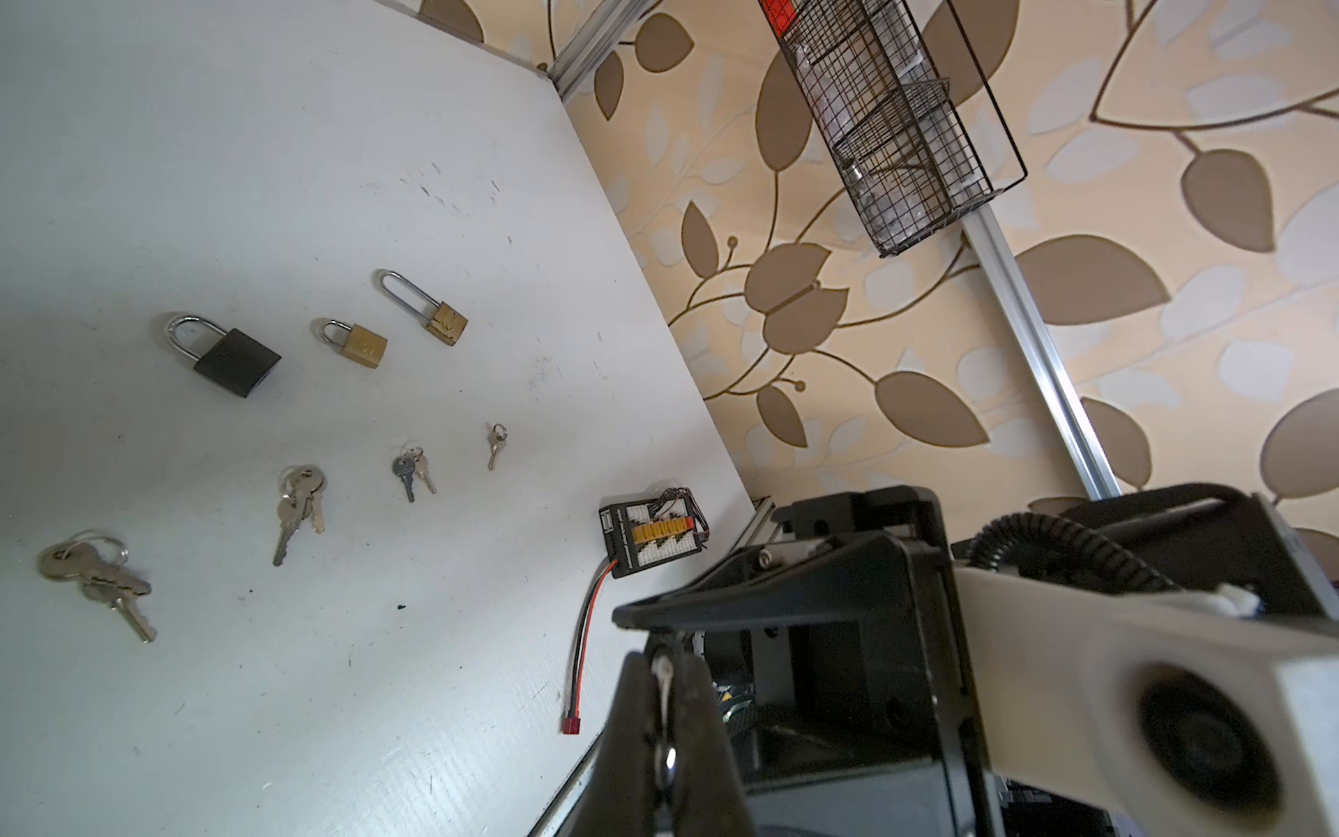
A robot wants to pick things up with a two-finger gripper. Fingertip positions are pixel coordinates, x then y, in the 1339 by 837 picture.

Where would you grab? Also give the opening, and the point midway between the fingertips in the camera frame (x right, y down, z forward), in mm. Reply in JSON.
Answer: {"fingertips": [[194, 394], [255, 329]], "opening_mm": 54, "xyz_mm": [-272, -33, 286]}

